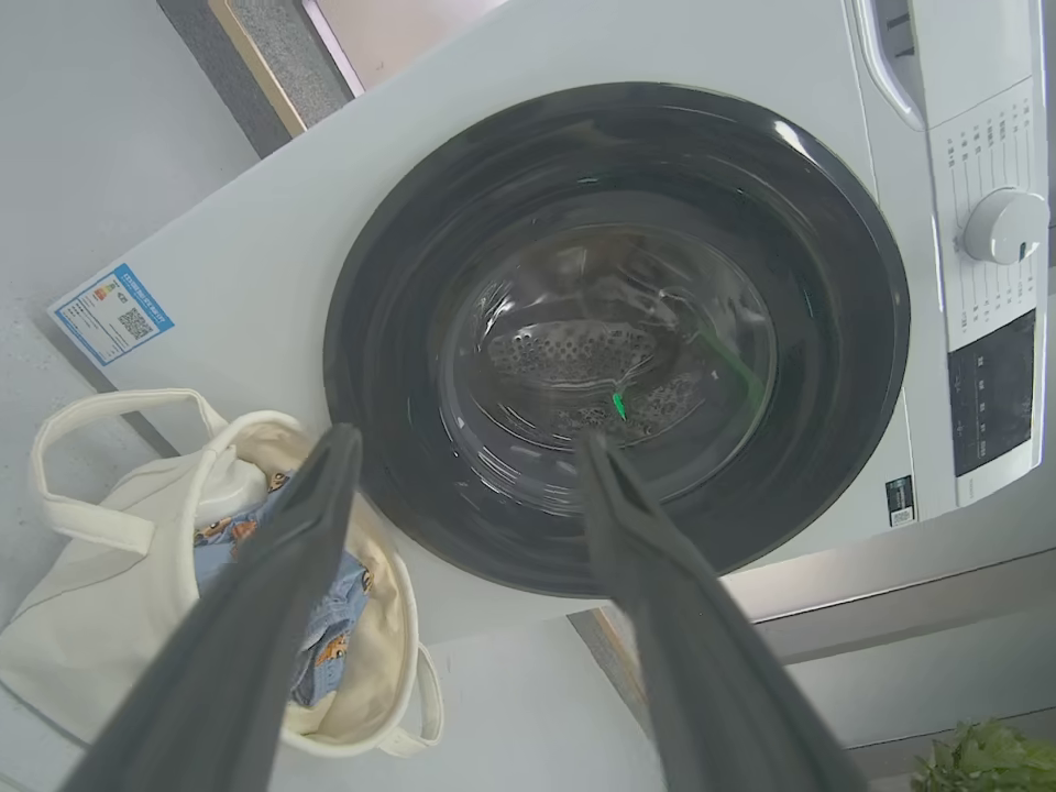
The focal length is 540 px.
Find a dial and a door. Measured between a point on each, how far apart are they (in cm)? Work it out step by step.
Dial: pixel (1001, 224), depth ≈ 39.0 cm
Door: pixel (836, 331), depth ≈ 44.4 cm
Offset in the image plane ≈ 12.3 cm
Depth offset = 44.4 - 39.0 = 5.4 cm
Total distance = √(offset in the image plane² + depth offset²) = √(12.3² + 5.4²) = 13.4 cm
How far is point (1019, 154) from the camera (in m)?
0.380
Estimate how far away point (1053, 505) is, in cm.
150.7
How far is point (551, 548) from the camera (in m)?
0.589
